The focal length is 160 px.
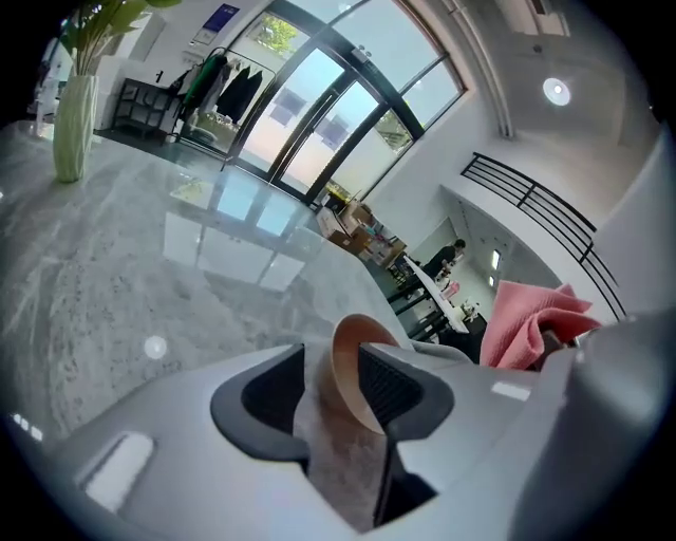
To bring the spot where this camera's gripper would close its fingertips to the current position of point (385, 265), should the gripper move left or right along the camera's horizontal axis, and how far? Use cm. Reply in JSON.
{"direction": "right", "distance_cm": 117.6}

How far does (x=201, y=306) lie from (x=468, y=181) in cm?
437.3

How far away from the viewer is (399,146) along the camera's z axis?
2.557 meters

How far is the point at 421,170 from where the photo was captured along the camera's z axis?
2727 mm

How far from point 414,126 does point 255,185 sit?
3072 millimetres

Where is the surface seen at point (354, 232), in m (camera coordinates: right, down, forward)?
(0.351, -0.543, 2.590)

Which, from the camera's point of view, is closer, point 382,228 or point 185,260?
point 185,260

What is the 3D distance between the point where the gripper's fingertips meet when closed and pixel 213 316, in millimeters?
225

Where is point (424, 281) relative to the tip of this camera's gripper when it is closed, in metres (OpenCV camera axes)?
(0.638, 0.059, 0.931)

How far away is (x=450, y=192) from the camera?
303.4 centimetres

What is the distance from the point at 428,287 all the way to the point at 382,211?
8.635 feet

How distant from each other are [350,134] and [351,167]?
586mm

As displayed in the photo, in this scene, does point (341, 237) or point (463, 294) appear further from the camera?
point (463, 294)

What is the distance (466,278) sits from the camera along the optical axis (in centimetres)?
513.4

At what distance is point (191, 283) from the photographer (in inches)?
8.61

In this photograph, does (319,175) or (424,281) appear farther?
(319,175)

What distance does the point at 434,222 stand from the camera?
3.827 meters

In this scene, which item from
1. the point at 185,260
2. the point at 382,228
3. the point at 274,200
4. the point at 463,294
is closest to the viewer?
the point at 185,260

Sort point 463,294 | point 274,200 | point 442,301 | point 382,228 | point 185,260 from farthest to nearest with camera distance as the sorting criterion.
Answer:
1. point 463,294
2. point 382,228
3. point 274,200
4. point 442,301
5. point 185,260

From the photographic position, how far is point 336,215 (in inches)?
112.17

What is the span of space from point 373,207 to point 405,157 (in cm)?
118.1

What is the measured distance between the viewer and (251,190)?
1.950 m

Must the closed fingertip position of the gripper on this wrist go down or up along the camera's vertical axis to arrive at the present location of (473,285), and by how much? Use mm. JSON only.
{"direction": "down", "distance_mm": 708}

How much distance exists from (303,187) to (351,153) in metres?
1.061

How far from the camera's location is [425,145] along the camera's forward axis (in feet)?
7.719

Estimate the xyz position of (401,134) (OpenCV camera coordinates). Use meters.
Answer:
(1.310, -2.498, 2.394)

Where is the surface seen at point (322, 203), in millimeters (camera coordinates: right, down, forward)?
(-192, -1159, 2844)
